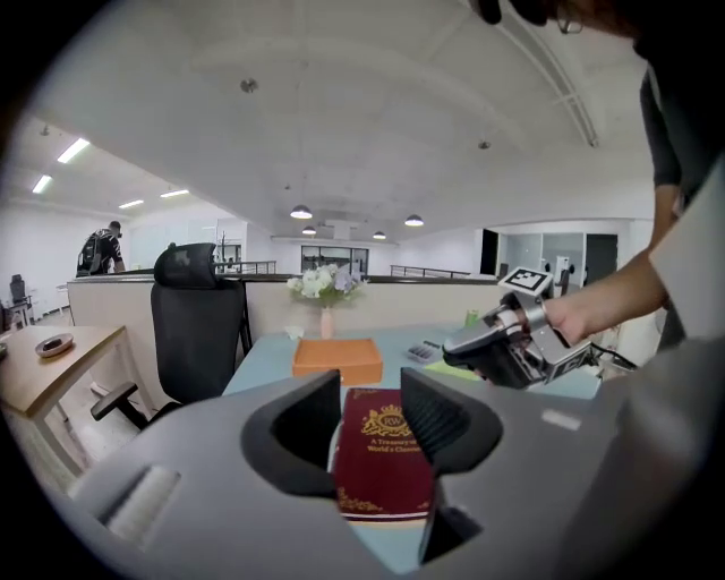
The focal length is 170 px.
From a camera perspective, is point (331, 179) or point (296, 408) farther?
point (331, 179)

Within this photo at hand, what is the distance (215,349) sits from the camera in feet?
1.566

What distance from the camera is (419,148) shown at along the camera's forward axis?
284.9 centimetres

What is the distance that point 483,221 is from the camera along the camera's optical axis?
3399 mm

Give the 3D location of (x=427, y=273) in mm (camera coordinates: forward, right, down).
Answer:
(5890, 2247, -452)

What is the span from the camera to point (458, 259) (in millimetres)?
4914

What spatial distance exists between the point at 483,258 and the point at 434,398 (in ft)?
18.132

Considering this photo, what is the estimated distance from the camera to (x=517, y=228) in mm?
3878

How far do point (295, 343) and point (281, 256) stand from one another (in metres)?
6.450

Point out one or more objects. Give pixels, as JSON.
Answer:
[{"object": "gold crest", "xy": [387, 423]}]

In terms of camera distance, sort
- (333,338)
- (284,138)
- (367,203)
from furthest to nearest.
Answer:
(367,203)
(284,138)
(333,338)

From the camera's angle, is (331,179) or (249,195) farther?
(331,179)

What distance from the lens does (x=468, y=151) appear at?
2645mm

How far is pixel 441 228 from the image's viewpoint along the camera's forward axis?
15.623 feet

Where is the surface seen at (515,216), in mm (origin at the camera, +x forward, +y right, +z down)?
(2660, 3085, -1418)

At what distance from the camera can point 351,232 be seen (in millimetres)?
6944

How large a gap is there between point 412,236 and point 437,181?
256.6 centimetres

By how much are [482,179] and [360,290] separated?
442.7cm
